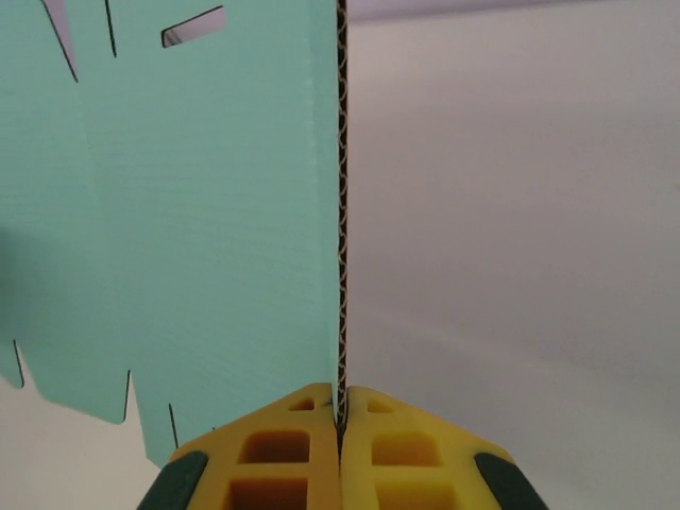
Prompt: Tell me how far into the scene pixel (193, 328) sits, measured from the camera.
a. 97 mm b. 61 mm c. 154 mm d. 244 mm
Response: c

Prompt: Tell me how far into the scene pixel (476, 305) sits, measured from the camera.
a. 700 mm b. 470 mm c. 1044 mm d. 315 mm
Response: d

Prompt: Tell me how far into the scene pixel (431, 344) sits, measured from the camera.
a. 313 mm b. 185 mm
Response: a

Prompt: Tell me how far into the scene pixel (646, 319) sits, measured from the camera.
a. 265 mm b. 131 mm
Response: a

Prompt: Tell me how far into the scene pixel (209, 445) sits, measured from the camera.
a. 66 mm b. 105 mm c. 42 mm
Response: a

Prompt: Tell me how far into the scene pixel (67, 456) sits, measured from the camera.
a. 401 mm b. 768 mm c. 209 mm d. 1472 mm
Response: a

